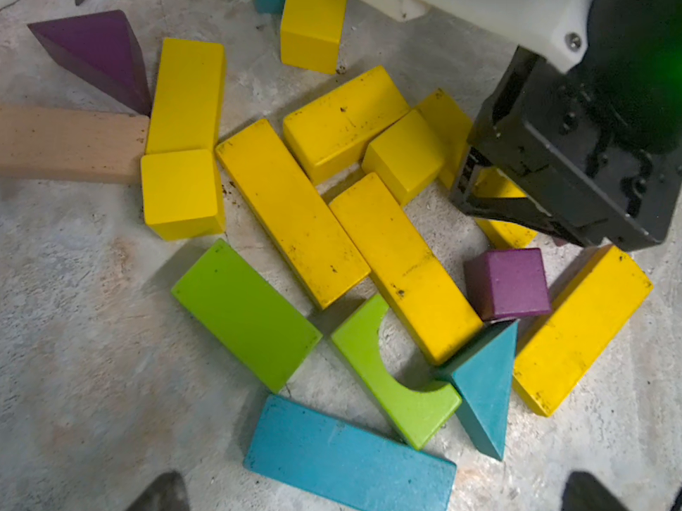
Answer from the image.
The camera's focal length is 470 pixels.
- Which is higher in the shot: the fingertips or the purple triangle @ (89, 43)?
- The purple triangle @ (89, 43) is higher in the shot.
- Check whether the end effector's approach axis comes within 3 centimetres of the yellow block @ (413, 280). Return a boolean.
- False
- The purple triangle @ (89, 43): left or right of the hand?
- I'd say left.
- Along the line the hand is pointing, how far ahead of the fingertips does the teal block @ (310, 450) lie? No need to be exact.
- Something like 8 centimetres.
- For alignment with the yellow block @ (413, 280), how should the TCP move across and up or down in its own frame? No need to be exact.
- Move the gripper 2 centimetres right and 4 centimetres down.
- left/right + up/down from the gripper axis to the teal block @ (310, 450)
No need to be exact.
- The in-plane displacement from the gripper axis to the teal block @ (310, 450) amounts to 3 centimetres left and 9 centimetres down.
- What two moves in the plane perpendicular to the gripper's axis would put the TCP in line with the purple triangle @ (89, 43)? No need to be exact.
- Move 13 centimetres left and 6 centimetres up.
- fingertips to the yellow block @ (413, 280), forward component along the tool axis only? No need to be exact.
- 13 centimetres from the fingertips.
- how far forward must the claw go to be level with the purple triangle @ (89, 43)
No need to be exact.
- Still 17 centimetres.
